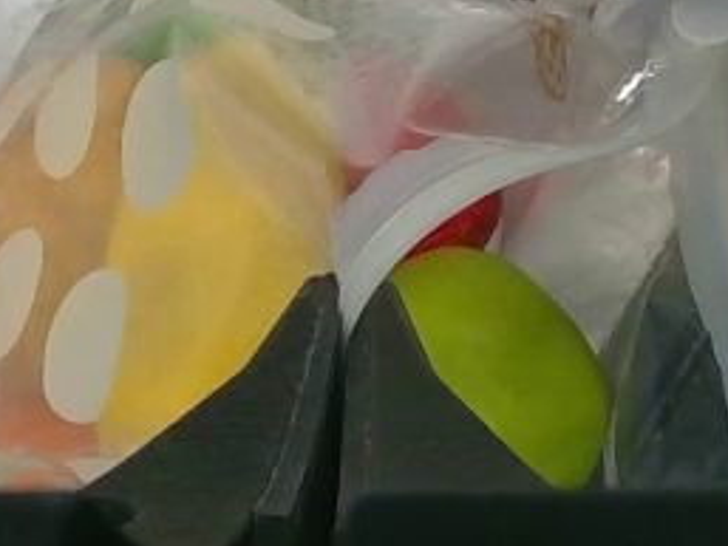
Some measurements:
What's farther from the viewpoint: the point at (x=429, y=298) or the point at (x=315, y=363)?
The point at (x=429, y=298).
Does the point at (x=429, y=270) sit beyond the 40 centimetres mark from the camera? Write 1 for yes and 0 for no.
0
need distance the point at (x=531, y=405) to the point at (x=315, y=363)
Approx. 13.4 centimetres.
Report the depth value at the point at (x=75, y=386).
Approx. 24.2 centimetres.
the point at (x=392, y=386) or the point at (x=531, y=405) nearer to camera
The point at (x=392, y=386).
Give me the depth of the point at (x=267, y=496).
Approx. 8.0 centimetres.
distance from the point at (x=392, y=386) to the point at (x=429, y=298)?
Approx. 13.9 centimetres.
